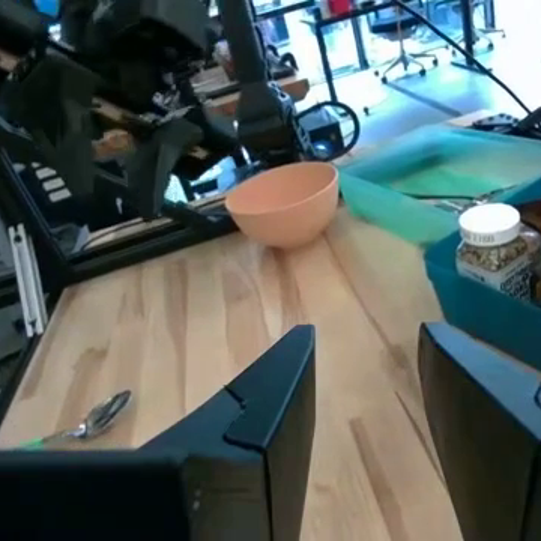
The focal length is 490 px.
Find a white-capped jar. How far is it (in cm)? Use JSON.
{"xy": [504, 248], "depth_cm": 36.2}
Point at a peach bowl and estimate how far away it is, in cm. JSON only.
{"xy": [296, 217], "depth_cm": 58.3}
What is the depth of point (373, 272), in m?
0.548
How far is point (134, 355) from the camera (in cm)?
52.0
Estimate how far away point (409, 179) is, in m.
0.730
